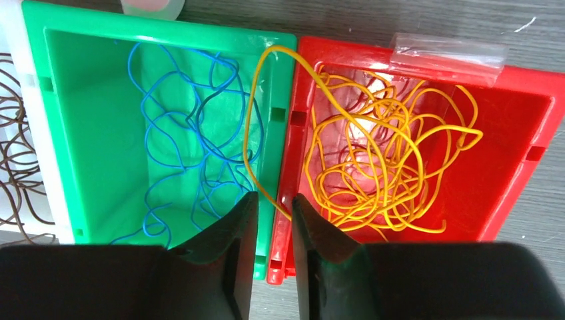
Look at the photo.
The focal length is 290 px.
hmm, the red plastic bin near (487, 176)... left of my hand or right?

right

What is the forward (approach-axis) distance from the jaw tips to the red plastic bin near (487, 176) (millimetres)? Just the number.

9

